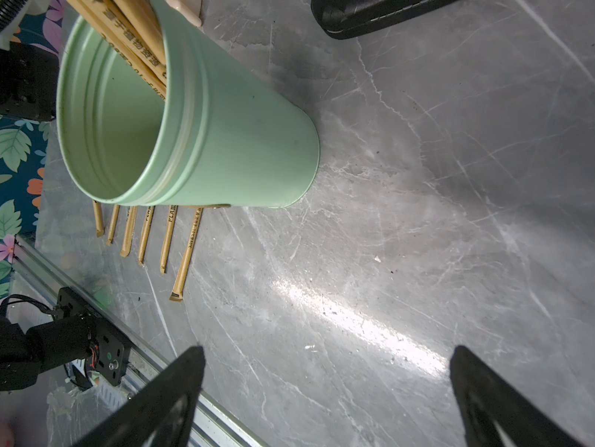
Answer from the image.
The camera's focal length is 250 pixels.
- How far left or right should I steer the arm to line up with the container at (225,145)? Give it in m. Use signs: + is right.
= -0.055
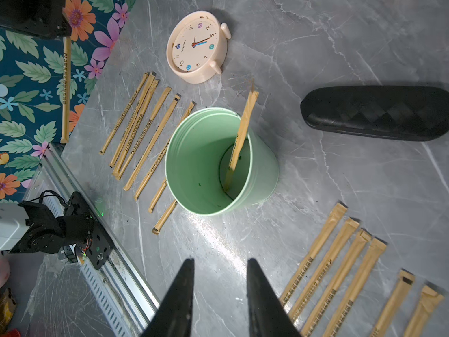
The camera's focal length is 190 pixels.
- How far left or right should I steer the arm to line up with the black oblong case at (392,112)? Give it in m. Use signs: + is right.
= 0.213
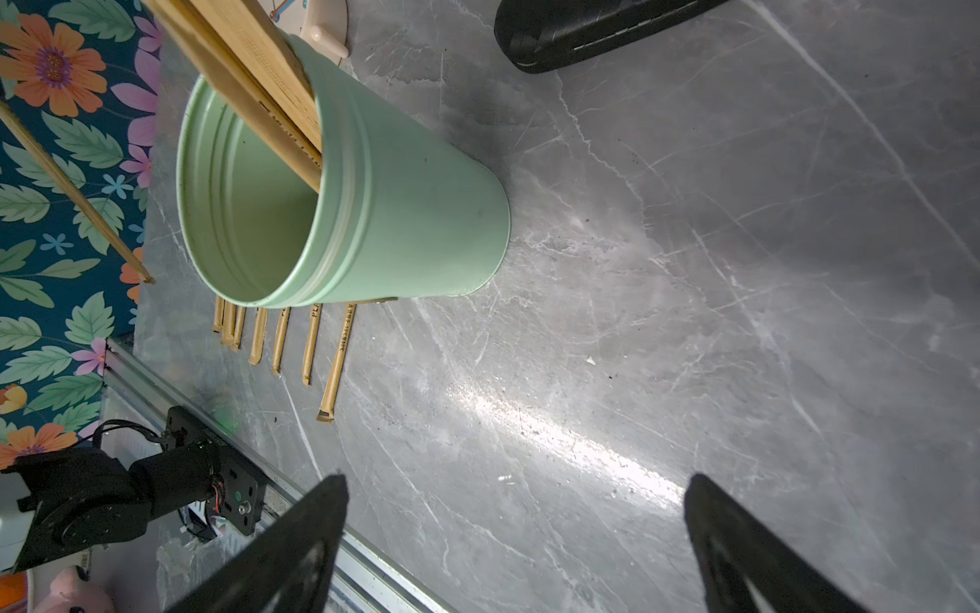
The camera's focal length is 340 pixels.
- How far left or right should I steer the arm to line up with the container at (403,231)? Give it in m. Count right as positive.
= -0.049
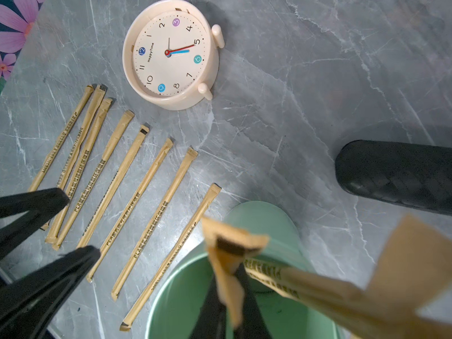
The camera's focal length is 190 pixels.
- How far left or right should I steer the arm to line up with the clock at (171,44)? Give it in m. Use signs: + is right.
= -0.072
